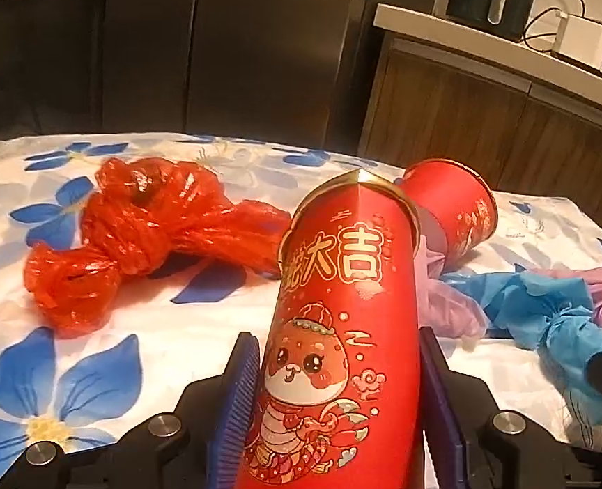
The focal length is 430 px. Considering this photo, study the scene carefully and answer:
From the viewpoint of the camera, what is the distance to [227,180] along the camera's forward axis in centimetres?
33.8

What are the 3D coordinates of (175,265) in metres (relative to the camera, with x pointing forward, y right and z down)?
(0.240, -0.072, 0.012)

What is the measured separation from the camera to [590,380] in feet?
0.561

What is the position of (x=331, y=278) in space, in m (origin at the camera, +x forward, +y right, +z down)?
(0.101, 0.007, 0.008)

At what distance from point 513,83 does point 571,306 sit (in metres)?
0.666

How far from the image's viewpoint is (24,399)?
0.144 metres

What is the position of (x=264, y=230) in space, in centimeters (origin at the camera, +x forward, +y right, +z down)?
(23.1, -2.0, -0.8)

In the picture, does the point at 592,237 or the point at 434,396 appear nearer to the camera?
the point at 434,396

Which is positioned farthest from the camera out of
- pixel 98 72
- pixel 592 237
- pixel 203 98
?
pixel 98 72

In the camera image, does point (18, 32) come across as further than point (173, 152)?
Yes

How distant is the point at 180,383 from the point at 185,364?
0.011m

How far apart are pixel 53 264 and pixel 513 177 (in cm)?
85.1

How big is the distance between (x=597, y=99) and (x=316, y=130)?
0.562 meters

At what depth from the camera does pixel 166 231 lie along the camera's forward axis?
201 mm

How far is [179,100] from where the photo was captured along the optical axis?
0.940m

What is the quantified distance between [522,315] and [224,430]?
202mm

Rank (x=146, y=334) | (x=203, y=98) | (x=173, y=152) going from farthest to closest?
(x=203, y=98) > (x=173, y=152) > (x=146, y=334)

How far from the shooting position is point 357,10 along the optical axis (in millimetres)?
709

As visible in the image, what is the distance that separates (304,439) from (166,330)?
129 mm

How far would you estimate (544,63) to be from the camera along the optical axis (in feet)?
2.178

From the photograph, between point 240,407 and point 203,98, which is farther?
point 203,98

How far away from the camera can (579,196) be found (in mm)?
751

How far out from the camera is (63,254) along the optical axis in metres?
0.179
